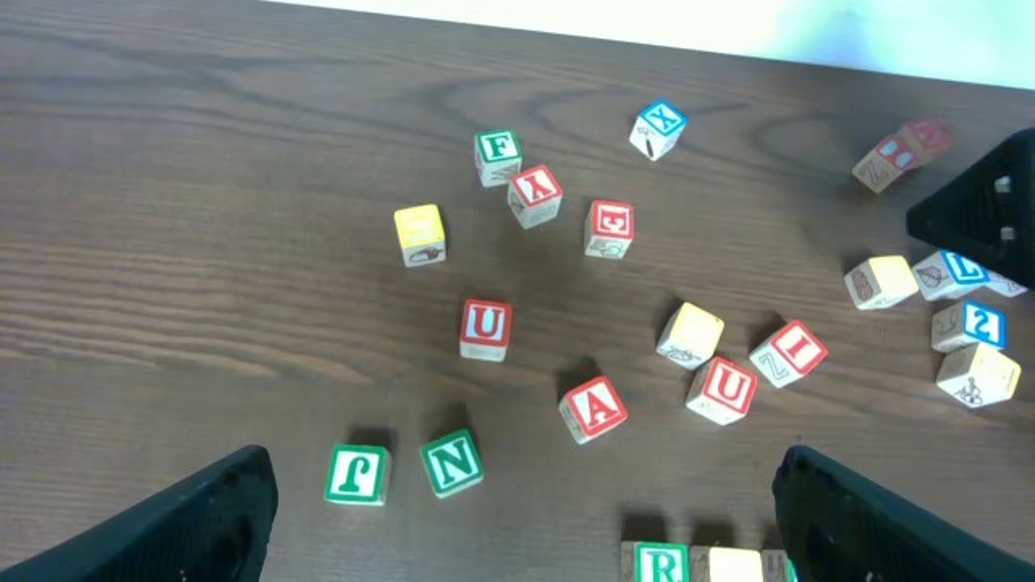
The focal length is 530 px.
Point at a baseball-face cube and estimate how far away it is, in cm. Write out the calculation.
Pixel: (659, 126)
Opposite edges: (641, 149), (675, 108)
Apparent size = √((675 − 641)² + (149 − 108)²) = 53 px
Real size ≈ 4.1 cm
Depth = focal length × real size ÷ apparent size = 530 × 4.1 ÷ 53 = 41.0 cm
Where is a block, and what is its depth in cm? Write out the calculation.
Pixel: (361, 463)
Opposite edges: (329, 473), (389, 476)
Apparent size = √((389 − 329)² + (476 − 473)²) = 60 px
Real size ≈ 3.3 cm
Depth = focal length × real size ÷ apparent size = 530 × 3.3 ÷ 60 = 29.1 cm
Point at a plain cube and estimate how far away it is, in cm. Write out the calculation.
Pixel: (691, 332)
Opposite edges: (678, 362), (704, 310)
Apparent size = √((704 − 678)² + (362 − 310)²) = 58 px
Real size ≈ 4.0 cm
Depth = focal length × real size ÷ apparent size = 530 × 4.0 ÷ 58 = 36.6 cm
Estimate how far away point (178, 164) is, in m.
0.399
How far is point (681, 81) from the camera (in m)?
0.488
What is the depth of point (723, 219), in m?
0.425
